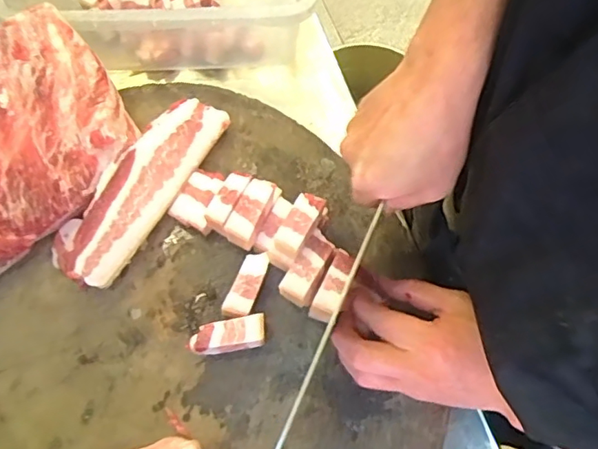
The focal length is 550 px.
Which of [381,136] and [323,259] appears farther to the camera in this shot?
[323,259]

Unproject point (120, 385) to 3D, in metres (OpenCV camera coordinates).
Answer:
(-0.141, 0.127, 0.436)

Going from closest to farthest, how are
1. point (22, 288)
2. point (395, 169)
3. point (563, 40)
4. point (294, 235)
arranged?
1. point (563, 40)
2. point (395, 169)
3. point (294, 235)
4. point (22, 288)

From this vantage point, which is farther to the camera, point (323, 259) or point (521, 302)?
point (323, 259)

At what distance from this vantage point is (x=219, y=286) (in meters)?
0.466

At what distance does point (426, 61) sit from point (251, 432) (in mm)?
292

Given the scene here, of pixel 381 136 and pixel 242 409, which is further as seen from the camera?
pixel 242 409

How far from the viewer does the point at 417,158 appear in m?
0.344

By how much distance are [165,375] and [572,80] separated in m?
0.350

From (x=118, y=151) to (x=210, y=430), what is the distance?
0.780 feet

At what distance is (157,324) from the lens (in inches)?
17.77

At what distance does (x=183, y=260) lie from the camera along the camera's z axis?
473 mm

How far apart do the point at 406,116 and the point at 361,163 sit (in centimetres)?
4.2

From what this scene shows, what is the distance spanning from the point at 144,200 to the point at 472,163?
0.887 feet

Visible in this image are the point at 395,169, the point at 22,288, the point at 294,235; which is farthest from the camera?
the point at 22,288

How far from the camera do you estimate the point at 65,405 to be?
0.433 meters

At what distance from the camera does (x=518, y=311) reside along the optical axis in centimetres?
31.0

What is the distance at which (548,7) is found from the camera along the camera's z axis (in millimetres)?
260

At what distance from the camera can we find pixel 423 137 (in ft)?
1.111

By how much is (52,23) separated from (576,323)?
46.9 cm

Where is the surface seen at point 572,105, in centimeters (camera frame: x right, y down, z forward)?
(12.6, -5.5, 25.4)

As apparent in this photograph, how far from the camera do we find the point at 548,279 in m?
0.296

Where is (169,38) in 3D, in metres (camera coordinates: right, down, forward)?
(-0.143, -0.205, 0.611)
